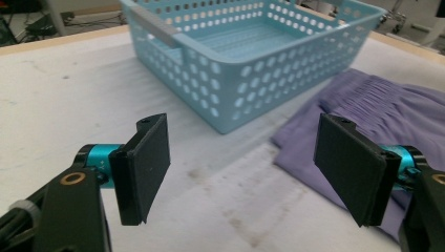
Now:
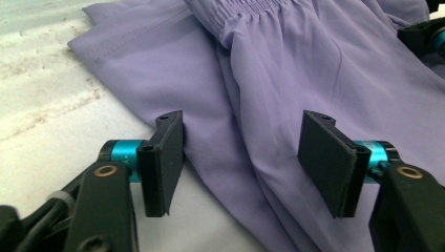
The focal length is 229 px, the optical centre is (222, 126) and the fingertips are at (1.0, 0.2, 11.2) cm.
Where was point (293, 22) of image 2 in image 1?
[395, 127]
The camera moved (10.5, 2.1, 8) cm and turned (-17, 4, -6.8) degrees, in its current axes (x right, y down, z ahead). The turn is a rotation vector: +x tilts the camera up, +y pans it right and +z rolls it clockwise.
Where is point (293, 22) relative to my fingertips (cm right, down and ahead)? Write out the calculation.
Match in image 1: (395, 127)
Lens distortion: small
Corrected for the turn = (395, 127) rotated by (17, -4, 6.8) degrees = (378, 79)
Parallax in x = 378 − 293 = 85 px
Pixels from centre = 378 − 222 = 156 px
Depth = (focal length × move right − pixels from centre × move ahead) ÷ parallax = (229 × 10.5 − 156 × 8) ÷ 85 = (2404.5 − 1248) ÷ 85 = 1156.5 ÷ 85 = 13.6 cm
Right of the camera = (x − centre x) × depth ÷ focal length = (293 − 222) × 13.6 ÷ 229 = 4.2 cm
Down from the camera = (y − centre y) × depth ÷ focal length = (22 − 126) × 13.6 ÷ 229 = -6.2 cm
From the fingertips = (right, down, depth) − fingertips = (4.2, -6.2, 13.6) − (1.0, 0.2, 11.2) = (3.2, -6.4, 2.4) cm
Is that point where the fingertips would close? no
